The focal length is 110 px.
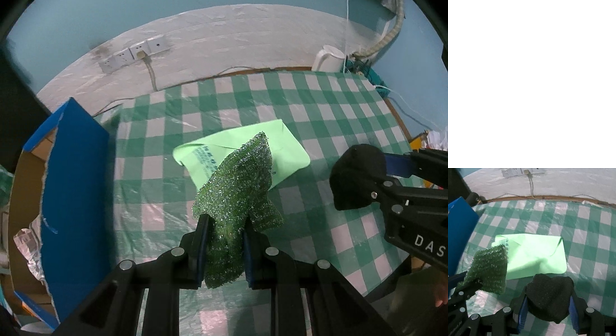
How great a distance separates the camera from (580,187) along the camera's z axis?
0.653 meters

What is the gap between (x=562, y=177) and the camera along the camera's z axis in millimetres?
636

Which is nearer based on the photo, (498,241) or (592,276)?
(592,276)

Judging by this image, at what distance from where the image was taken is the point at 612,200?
0.609 m

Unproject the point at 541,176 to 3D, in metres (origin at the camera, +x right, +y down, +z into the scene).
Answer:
(0.049, -0.562, 0.679)

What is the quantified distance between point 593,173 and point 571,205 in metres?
0.546

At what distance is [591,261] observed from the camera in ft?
0.685

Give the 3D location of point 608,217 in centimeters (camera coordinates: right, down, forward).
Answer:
(19.0, -9.3, 22.4)

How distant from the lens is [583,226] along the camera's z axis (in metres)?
0.241

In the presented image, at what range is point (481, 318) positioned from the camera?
0.227 ft

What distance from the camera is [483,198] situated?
1.054m

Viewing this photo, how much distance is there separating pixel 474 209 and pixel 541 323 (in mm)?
462

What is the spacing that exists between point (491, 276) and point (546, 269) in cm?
11.7

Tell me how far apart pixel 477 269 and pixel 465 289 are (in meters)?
0.034

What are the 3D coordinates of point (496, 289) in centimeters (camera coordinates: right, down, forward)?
(-5.8, 5.8, 16.5)

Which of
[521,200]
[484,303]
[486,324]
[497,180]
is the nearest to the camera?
[486,324]

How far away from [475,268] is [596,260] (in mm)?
226

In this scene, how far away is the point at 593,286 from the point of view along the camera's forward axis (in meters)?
0.186

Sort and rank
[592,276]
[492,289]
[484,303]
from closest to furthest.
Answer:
[492,289] < [592,276] < [484,303]

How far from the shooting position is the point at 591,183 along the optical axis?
58.0 centimetres

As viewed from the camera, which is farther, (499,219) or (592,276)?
(499,219)

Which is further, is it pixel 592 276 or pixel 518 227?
pixel 518 227

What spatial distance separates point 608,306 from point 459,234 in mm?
432
